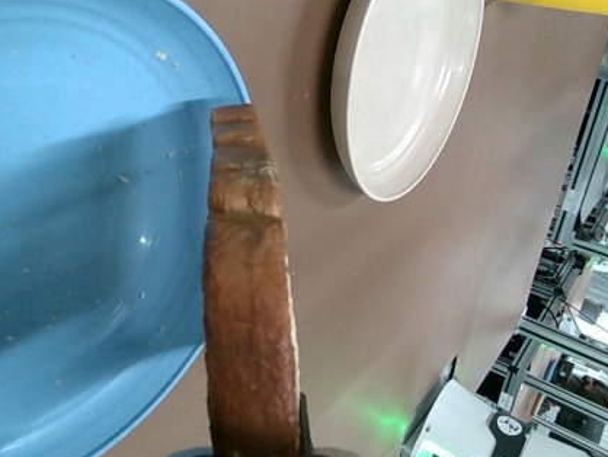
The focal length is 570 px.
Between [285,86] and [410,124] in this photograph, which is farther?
[410,124]

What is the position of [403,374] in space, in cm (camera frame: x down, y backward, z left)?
(18.2, -70.9, -12.4)

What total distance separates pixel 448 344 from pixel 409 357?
7.17 inches

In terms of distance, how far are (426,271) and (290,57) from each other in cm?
39.6

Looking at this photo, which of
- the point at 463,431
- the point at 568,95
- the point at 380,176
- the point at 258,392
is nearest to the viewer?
the point at 258,392

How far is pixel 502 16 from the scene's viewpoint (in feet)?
1.848

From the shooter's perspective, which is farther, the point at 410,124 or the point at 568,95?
the point at 568,95

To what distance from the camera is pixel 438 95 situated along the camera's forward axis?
1.497ft

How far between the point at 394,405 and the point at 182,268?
53.1 cm

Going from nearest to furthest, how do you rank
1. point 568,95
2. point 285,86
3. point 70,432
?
point 70,432
point 285,86
point 568,95

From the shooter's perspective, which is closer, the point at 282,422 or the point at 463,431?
the point at 282,422

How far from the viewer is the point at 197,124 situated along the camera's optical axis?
242mm

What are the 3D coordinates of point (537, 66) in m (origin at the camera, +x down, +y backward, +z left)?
(-0.217, -0.744, -0.312)

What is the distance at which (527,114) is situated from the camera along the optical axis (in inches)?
31.07

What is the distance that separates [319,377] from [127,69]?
34.8 cm

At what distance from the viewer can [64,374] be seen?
24.0 cm

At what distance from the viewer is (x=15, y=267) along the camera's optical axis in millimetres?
205

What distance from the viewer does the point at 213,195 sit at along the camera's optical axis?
13.5 cm

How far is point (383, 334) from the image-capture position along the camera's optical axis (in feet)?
1.940

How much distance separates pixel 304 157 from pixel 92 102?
167 millimetres

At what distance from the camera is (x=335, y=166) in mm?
387

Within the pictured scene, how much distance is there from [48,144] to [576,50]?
3.114 feet

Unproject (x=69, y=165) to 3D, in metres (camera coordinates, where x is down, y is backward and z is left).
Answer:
(-0.024, -0.210, 0.088)
